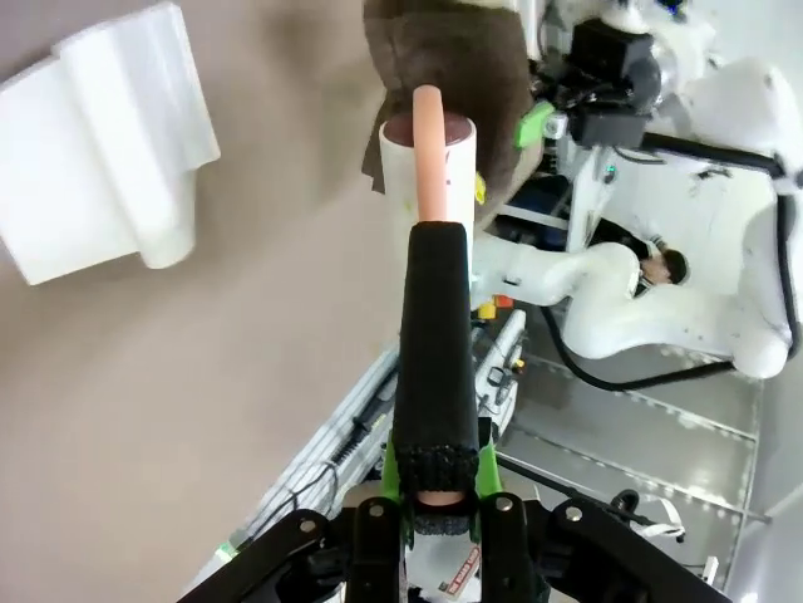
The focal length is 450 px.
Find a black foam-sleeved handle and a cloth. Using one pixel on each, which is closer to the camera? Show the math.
Black foam-sleeved handle: pixel (436, 445), depth ~ 9.7 cm
Cloth: pixel (464, 49), depth ~ 21.8 cm
Compare the depths: 9.7 < 21.8
Closer: black foam-sleeved handle
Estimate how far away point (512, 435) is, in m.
3.007
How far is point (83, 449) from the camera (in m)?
0.246
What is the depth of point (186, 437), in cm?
33.2
